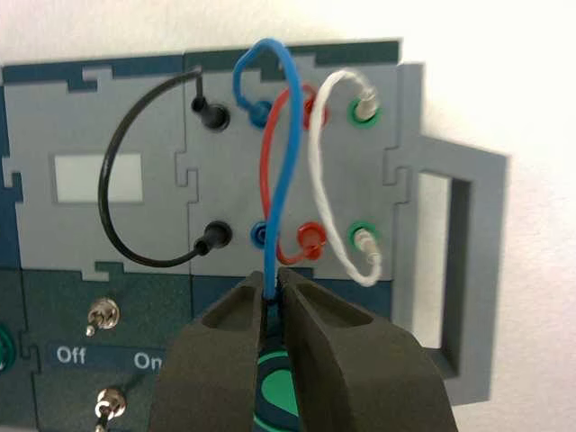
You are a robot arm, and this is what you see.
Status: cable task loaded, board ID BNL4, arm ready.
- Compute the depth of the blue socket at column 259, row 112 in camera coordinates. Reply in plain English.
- It's 17.6 cm away.
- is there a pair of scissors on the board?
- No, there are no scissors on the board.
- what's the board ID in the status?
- BNL4
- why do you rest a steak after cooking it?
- Resting helps the meat hold on to its juices when you cut it.
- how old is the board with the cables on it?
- Can't tell from a photo.
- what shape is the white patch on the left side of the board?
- It's a rectangle.
